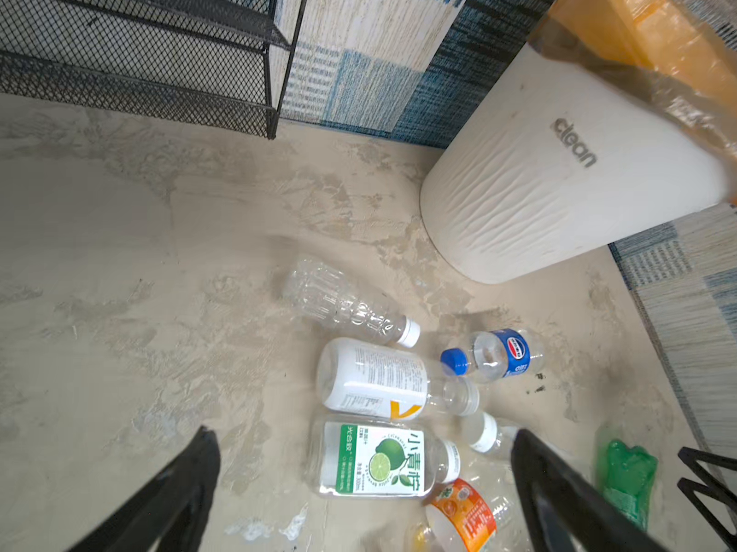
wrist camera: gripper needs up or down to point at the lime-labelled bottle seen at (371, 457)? down
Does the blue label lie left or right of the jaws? right
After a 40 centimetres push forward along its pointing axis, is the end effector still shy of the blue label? no
